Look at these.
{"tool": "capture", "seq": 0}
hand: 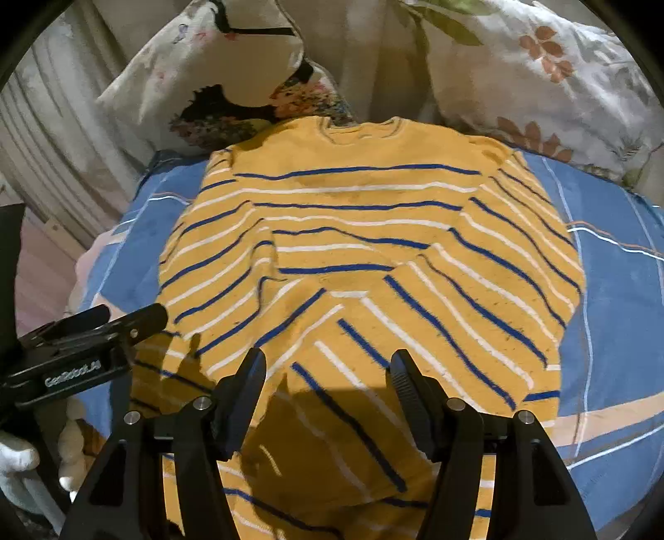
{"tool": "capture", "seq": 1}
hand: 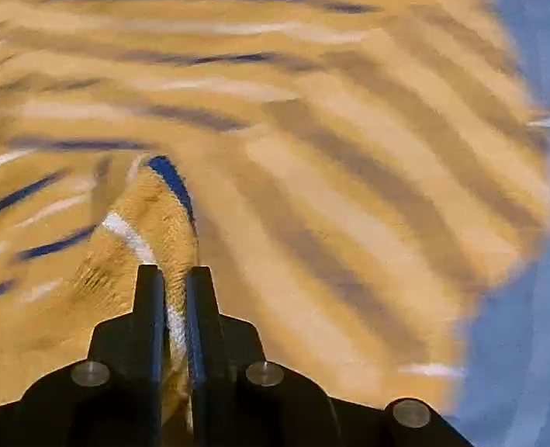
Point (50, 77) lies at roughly 26cm from the camera.
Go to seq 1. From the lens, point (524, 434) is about 18cm away.
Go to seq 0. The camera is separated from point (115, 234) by 35cm.
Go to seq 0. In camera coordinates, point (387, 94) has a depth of 32cm.
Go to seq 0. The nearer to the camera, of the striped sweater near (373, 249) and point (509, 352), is point (509, 352).
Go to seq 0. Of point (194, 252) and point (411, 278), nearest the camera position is point (411, 278).
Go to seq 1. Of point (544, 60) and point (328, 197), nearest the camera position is point (328, 197).
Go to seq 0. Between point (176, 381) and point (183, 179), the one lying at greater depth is point (183, 179).
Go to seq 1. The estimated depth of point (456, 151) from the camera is 24cm.
